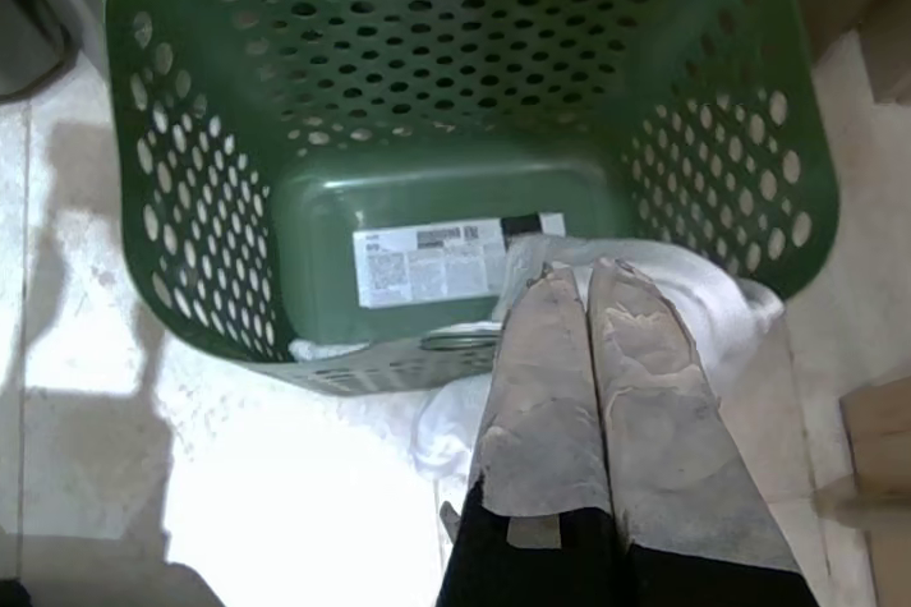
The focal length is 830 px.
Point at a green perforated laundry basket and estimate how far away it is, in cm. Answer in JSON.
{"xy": [378, 74], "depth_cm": 62.5}
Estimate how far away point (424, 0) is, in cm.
54.7
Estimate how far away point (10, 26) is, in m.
0.646
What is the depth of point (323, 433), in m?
0.690
